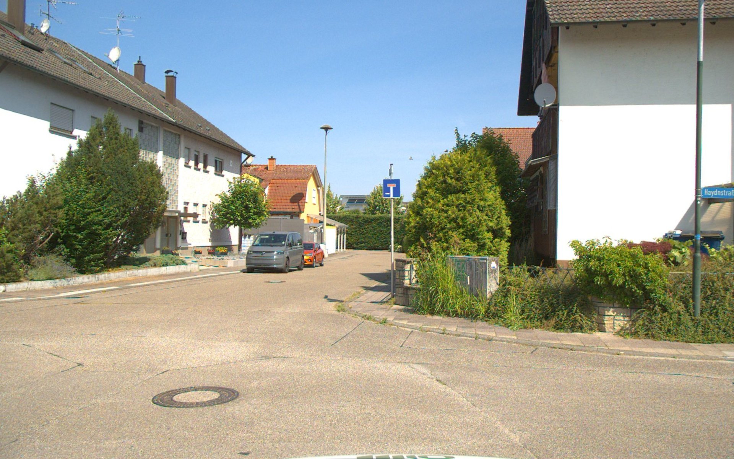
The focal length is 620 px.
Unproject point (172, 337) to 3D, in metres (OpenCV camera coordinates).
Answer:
(-3.00, 1.60, 9.26)

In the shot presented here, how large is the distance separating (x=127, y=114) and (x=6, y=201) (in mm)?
11363

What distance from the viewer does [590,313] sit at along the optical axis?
32.9 ft

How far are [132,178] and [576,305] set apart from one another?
1596 centimetres

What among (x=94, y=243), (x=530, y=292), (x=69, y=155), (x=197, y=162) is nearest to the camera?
(x=530, y=292)

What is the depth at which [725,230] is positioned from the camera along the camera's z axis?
16.1 metres

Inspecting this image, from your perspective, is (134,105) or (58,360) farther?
(134,105)

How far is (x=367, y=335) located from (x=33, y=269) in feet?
42.1

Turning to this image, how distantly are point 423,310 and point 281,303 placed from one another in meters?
3.91

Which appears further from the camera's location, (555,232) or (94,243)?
(94,243)

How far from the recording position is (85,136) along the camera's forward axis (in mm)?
23878

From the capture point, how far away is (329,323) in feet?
36.4

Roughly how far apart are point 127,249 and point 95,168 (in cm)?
375

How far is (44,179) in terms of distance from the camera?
848 inches

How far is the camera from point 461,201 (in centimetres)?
1719

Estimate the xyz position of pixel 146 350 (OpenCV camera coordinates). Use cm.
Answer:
(-296, 156, 808)

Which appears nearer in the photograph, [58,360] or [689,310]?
[58,360]

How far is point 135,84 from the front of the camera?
1386 inches

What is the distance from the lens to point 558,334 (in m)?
9.64

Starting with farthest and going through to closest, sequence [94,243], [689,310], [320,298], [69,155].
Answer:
[69,155] > [94,243] > [320,298] > [689,310]

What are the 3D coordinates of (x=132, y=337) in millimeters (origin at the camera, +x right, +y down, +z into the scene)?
(-3600, 1598, 9240)

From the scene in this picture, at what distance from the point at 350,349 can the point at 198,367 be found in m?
2.12

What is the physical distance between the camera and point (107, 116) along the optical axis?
2192 cm
